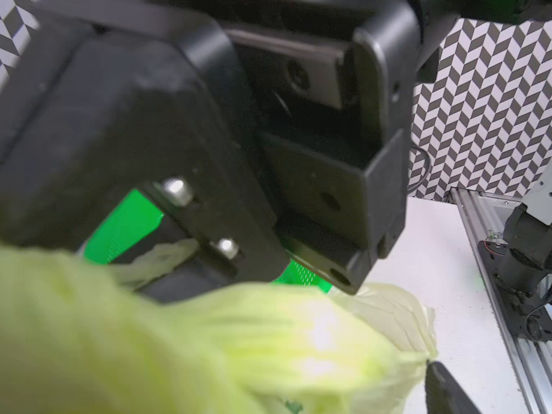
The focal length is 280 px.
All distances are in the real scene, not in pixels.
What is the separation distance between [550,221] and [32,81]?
0.437 metres

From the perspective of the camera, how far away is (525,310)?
0.331 meters

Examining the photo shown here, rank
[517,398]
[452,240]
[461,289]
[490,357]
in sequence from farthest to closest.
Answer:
[452,240] → [461,289] → [490,357] → [517,398]

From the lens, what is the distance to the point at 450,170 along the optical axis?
1.960 feet

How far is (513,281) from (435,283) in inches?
4.48

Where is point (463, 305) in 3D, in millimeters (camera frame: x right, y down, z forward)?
(284, 141, 369)

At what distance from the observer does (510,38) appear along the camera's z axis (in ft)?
1.436

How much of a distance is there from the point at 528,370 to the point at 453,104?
1.546 ft

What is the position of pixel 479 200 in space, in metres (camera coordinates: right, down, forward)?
(0.473, -0.015, 0.560)

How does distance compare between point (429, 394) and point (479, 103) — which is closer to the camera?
point (429, 394)

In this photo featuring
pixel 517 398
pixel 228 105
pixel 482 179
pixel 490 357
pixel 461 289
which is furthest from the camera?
pixel 482 179

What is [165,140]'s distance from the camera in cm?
5.4

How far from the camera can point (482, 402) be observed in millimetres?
272

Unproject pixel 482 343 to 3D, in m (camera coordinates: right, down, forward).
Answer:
(0.278, 0.175, 0.322)

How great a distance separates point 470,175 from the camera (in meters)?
0.588

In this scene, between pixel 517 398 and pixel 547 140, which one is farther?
pixel 547 140

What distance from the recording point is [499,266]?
15.70 inches

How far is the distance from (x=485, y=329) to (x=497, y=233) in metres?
0.212

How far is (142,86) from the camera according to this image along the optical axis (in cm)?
5.0

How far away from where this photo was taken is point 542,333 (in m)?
0.311

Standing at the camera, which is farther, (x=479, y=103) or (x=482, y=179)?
(x=482, y=179)

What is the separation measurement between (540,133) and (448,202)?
0.233 metres

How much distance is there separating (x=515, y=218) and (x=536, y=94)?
0.334 m
